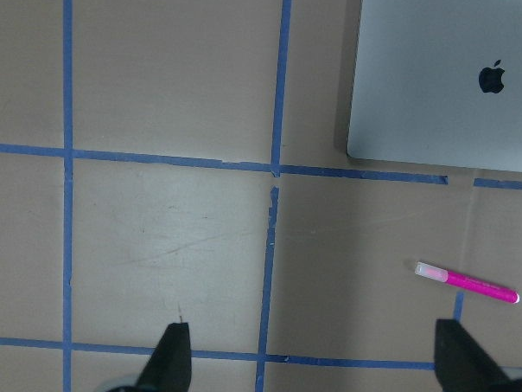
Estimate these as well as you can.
Quick one: lateral offset from the jaws to the pen at pixel <467, 282>?
a) 21 cm to the left
b) 21 cm to the right
Answer:
b
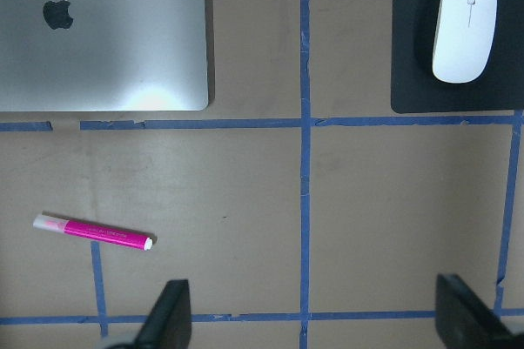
Quick one: lateral offset from the jaws to the mouse at pixel <465, 28>?
a) 18 cm to the left
b) 18 cm to the right
Answer:
b
